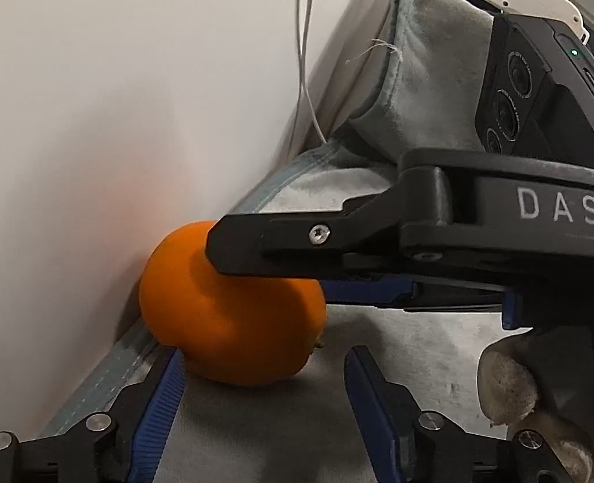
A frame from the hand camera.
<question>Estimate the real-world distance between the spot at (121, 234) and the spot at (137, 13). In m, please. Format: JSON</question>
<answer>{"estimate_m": 0.078}</answer>
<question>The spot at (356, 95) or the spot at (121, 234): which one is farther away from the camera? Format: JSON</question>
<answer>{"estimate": "spot at (356, 95)"}</answer>
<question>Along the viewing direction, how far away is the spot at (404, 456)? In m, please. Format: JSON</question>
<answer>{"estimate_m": 0.067}</answer>
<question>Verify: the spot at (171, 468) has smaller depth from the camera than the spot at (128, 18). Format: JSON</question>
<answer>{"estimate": false}</answer>
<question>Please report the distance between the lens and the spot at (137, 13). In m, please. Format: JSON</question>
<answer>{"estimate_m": 0.072}</answer>
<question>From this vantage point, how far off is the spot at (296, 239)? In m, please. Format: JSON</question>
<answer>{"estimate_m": 0.095}</answer>
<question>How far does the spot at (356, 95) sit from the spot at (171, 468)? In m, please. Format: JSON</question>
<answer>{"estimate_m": 0.295}</answer>
